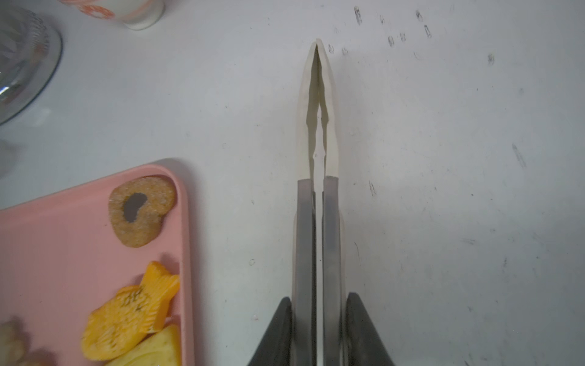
Euclidean distance the spot at pixel (246,195) to the spot at pixel (166,44) (centimeters)	19.7
Euclidean distance the spot at pixel (427,280) to the spot at pixel (165,18) (centimeters)	35.3
Euclidean distance the spot at pixel (312,322) to the spot at pixel (423,293) (centimeters)	9.2
